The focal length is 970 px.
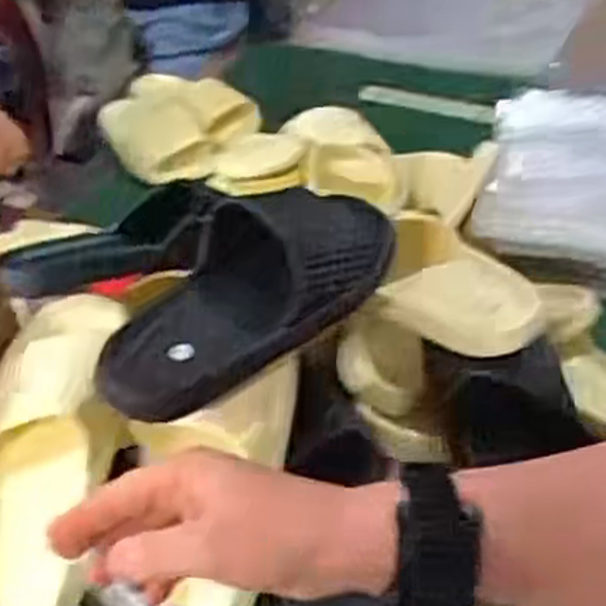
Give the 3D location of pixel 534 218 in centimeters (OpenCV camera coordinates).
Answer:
(26.0, -9.5, 111.5)

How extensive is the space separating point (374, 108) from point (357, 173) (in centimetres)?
35.5

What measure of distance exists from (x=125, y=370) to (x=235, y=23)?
1.02m

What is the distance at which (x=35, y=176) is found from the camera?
1.54 m

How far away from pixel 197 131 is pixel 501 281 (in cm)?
69.8

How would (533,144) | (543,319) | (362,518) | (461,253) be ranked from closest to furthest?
(362,518), (543,319), (461,253), (533,144)

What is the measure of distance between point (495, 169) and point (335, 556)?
0.82m

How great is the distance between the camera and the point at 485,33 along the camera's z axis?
66.88 inches

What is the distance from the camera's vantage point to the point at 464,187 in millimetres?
1159

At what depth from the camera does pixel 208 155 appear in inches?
53.48

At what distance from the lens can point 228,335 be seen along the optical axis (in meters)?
0.68

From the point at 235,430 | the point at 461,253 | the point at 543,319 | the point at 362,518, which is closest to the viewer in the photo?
the point at 362,518

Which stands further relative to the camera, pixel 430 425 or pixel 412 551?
pixel 430 425

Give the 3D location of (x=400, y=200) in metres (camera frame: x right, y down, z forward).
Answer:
(0.107, -0.115, 1.100)

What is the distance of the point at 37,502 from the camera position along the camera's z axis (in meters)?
0.68

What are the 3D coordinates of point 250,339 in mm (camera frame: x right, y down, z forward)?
(-38, 26, 687)

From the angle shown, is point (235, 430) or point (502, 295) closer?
point (235, 430)

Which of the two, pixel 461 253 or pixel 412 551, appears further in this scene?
pixel 461 253

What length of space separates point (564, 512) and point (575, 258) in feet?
2.33

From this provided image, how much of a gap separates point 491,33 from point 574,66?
0.17 m

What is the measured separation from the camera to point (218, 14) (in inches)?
60.87

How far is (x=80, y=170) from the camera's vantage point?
1587 millimetres

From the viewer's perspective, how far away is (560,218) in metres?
1.11
